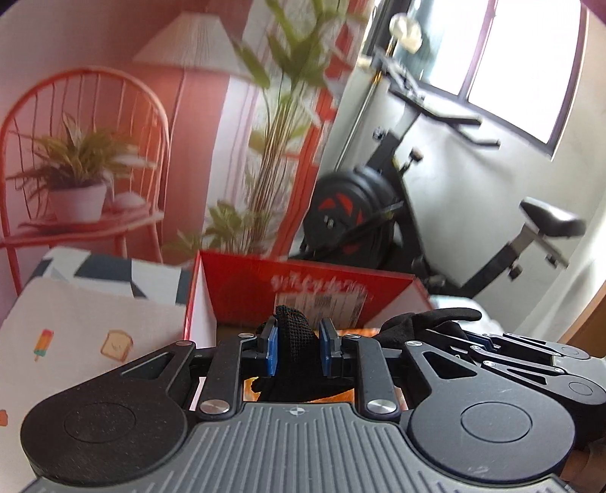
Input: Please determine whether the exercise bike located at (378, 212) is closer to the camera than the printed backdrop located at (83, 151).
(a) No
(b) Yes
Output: a
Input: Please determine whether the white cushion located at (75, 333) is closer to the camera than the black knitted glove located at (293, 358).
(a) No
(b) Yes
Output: a
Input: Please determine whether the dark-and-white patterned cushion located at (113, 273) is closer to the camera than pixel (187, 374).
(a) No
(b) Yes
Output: a
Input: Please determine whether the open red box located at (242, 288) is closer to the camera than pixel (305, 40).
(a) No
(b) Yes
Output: b
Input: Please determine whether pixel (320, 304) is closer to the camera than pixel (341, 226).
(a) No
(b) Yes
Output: b
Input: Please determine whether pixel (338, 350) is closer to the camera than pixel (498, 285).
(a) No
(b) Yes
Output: b
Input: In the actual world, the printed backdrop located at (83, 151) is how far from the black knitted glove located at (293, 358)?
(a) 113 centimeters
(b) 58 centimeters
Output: b
